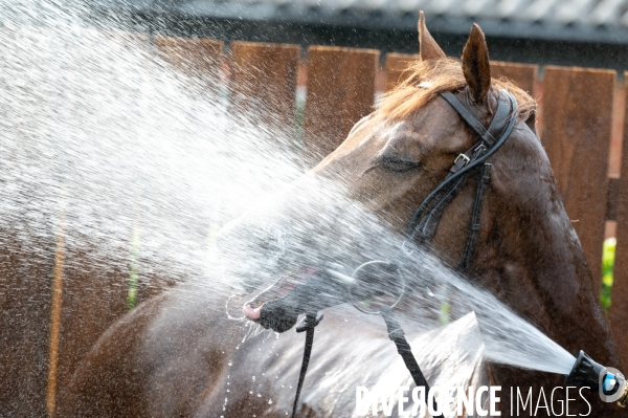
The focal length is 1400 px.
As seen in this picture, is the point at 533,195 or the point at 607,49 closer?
the point at 533,195

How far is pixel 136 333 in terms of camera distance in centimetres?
626

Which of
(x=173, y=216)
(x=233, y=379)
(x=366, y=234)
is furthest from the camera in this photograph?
(x=173, y=216)

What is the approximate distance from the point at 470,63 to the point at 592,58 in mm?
5628

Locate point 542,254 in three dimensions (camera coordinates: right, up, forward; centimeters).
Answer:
(72, -14, 443)

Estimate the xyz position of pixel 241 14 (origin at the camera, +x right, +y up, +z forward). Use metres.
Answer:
(-0.48, 1.29, 9.28)

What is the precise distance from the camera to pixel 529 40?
9.69 meters

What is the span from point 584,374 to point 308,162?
11.6 ft

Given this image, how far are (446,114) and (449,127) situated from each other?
46 mm

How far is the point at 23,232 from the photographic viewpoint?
7.02m

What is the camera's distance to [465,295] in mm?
4516

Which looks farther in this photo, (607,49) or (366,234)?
(607,49)

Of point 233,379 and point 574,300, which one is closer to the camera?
point 574,300

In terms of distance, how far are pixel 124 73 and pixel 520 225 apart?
3.25 meters

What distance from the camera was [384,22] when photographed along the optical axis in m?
9.48

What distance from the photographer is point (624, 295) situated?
727cm

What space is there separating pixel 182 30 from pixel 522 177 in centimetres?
474

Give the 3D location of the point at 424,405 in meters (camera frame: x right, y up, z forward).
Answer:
(0.37, -0.66, 4.72)

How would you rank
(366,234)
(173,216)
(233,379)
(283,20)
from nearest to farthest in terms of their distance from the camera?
(366,234) → (233,379) → (173,216) → (283,20)

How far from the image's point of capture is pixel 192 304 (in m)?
6.24

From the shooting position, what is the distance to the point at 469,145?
4.39m

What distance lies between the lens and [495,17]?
971 cm

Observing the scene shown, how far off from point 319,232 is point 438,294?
66 cm
